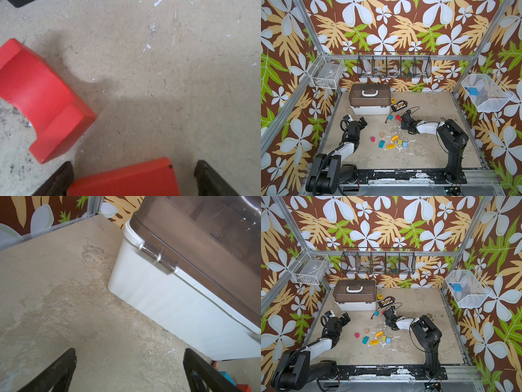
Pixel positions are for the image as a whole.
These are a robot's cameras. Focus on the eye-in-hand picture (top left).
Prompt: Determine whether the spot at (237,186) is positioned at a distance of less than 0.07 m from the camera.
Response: No.

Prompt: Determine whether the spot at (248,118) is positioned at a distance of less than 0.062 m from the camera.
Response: No.

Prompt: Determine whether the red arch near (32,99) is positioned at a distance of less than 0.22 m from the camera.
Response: Yes.

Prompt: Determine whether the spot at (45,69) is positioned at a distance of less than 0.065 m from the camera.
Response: No.

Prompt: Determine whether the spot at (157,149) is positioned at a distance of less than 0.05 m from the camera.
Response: No.

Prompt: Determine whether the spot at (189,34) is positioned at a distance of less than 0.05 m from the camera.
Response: No.

